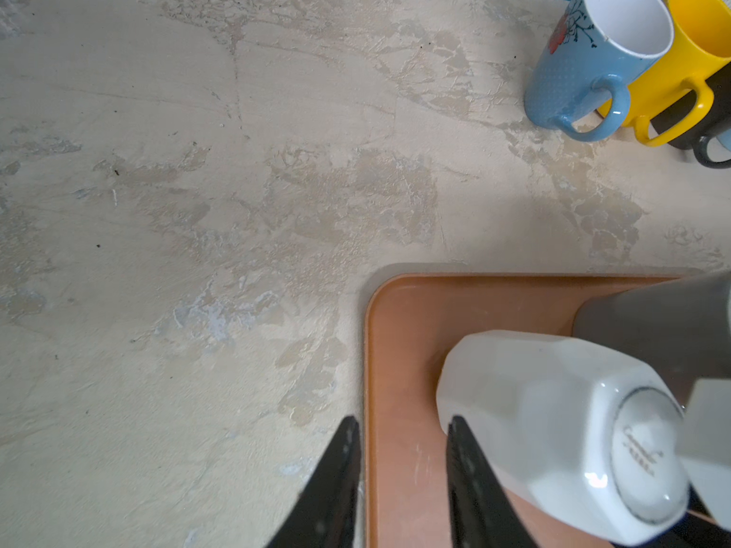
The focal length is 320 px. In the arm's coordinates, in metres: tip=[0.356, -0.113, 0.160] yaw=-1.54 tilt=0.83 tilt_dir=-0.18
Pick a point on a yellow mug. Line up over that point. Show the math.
Yellow mug: pixel (708, 35)
Where the gripper would land: (360, 402)
Gap right in the picture ≈ 0.308 m
Gap up in the picture ≈ 0.297 m
Picture right, in the arm's axes = (cos(yaw), sin(yaw)) = (cos(-1.54), sin(-1.54)) = (0.031, -1.000)
Picture up, in the arm's axes = (-sin(yaw), cos(yaw)) = (1.000, 0.031)
Move = gap right × picture right + gap up × picture up = 0.308 × (0.031, -1.000) + 0.297 × (1.000, 0.031) = (0.307, -0.299) m
Goal = tip + move = (0.356, -0.113) + (0.307, -0.299) = (0.663, -0.412) m
Length of the move = √(0.307² + (-0.299)²) = 0.429 m
Lined up before moving (within 0.02 m)? 0.429 ≥ 0.02, so no
